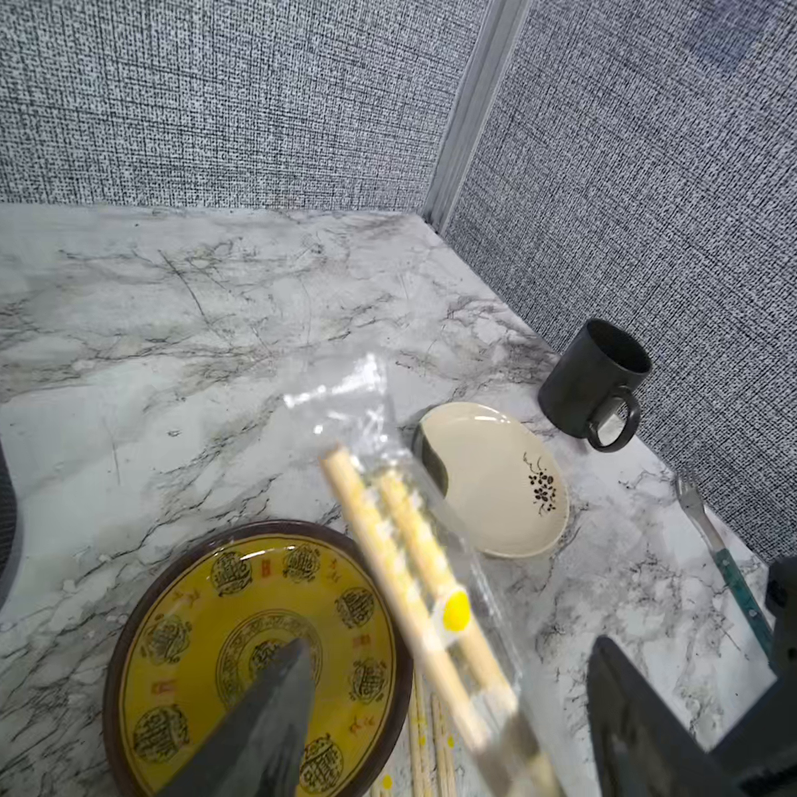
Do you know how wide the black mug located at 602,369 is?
3.6 inches

